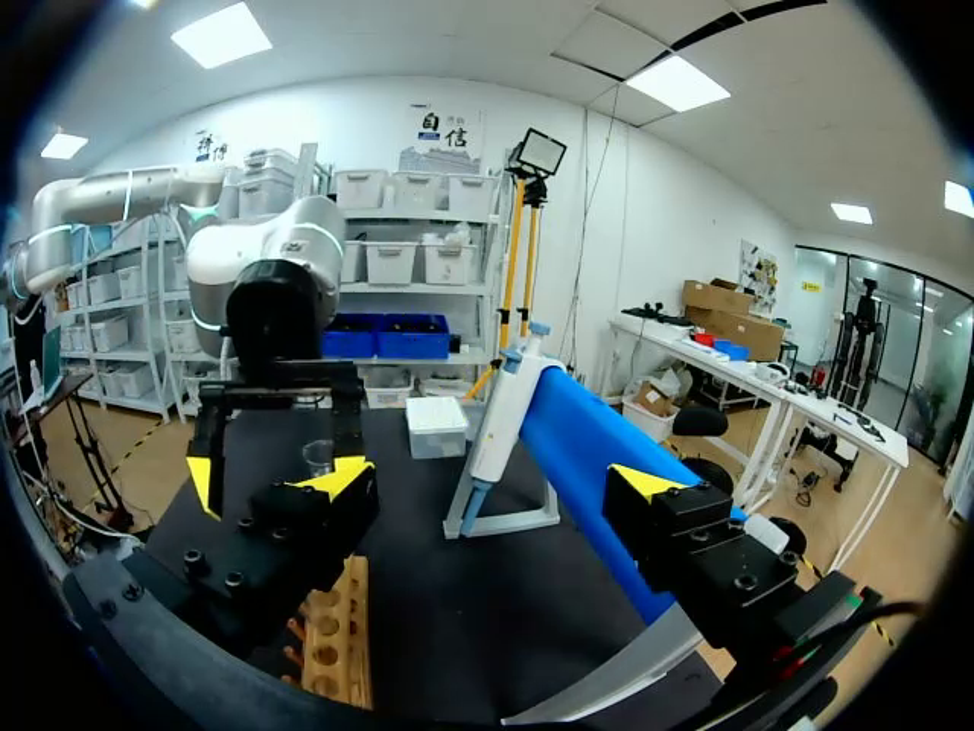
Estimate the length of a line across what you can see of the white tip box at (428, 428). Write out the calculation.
Physical size ≈ 10.2 cm
Endpoints: (408, 428), (466, 428)
Size in pixels = 466 - 408 = 58 px
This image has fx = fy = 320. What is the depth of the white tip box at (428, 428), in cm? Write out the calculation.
Depth = focal length * physical size / size in pixels = 320 * 10.2 / 58 = 56.3 cm
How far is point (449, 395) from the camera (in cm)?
201.1
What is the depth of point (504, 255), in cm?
177.9
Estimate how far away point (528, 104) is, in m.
2.001
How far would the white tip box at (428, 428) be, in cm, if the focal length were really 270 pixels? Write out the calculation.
Depth = focal length * physical size / size in pixels = 270 * 10.2 / 58 = 47.5 cm
